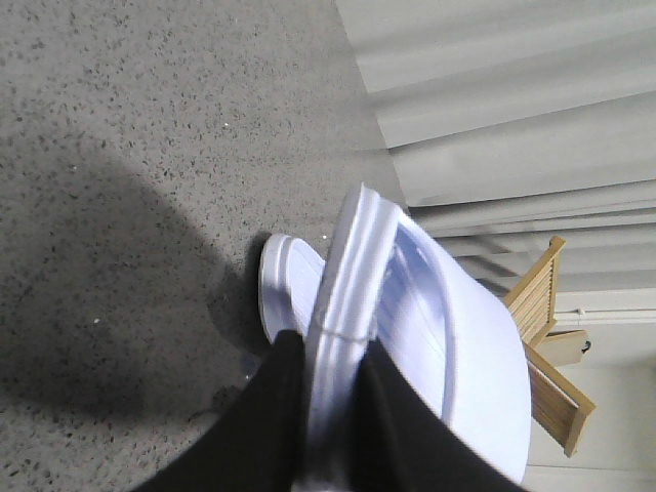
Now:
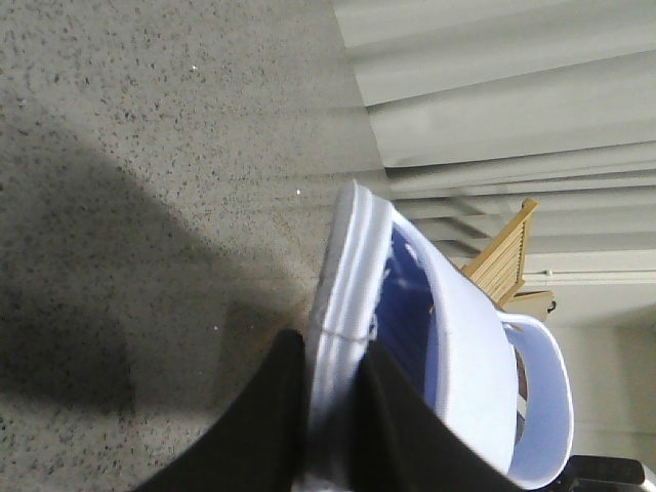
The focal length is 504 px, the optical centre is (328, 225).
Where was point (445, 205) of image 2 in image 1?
[471, 243]
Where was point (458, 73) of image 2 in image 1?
[479, 115]
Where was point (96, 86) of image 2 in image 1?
[138, 148]
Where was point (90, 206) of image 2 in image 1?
[130, 261]
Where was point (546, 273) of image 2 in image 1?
[578, 311]
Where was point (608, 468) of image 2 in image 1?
out of view
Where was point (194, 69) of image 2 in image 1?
[226, 125]
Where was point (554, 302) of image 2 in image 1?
[588, 342]
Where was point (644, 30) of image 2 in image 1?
out of view
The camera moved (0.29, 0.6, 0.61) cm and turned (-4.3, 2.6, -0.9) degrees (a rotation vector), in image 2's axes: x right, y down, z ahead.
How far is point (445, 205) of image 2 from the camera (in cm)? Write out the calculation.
In image 1: (471, 243)
Lens distortion: small
With the camera's turn undone = (471, 243) rotated by (4.3, -2.6, 0.9) degrees = (447, 207)
Parallax in x = 447 - 445 = 2 px, too small to triangulate
Depth by eye ≈ 112.7 cm
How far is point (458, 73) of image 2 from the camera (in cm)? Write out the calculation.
In image 1: (479, 115)
Lens distortion: small
With the camera's turn undone = (479, 115) rotated by (4.3, -2.6, 0.9) degrees = (459, 79)
Parallax in y = 79 - 73 = 6 px, too small to triangulate
Depth by eye ≈ 73.7 cm
